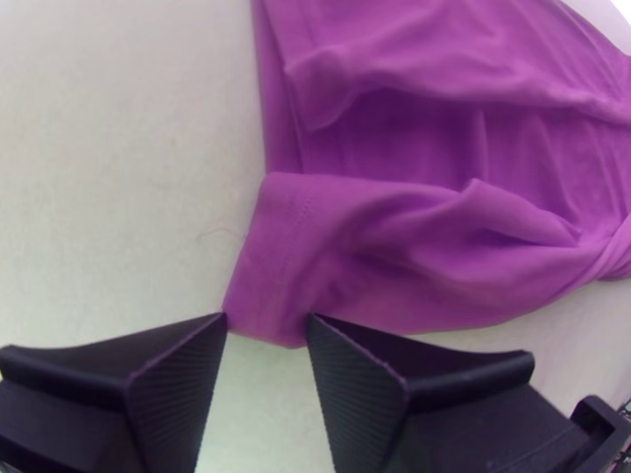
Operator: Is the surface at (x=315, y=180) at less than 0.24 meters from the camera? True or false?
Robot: true
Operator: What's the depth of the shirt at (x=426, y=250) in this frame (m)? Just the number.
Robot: 0.112
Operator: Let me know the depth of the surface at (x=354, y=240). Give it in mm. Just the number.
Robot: 109
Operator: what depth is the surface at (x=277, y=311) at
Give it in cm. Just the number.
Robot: 10.8
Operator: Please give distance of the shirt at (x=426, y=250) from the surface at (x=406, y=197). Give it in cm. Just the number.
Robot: 2.3
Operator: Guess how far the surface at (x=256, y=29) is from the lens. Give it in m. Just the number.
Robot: 0.114
